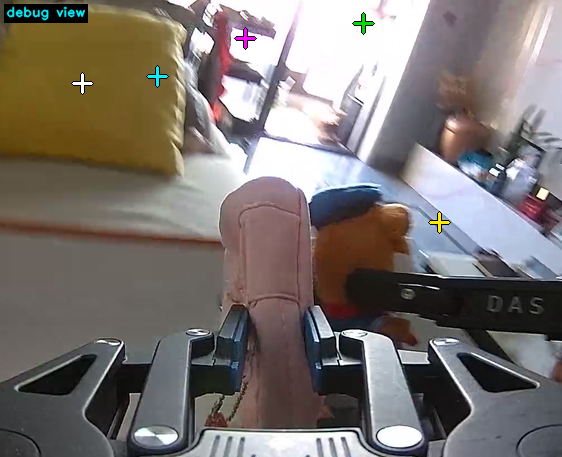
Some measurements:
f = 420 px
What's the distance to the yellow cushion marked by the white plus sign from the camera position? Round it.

70 cm.

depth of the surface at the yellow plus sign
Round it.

237 cm.

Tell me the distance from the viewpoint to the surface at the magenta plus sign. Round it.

216 cm.

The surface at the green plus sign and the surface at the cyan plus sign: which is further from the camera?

The surface at the green plus sign.

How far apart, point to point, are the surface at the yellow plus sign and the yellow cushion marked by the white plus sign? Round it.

215 cm.

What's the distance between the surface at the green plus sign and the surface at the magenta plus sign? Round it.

144 cm.

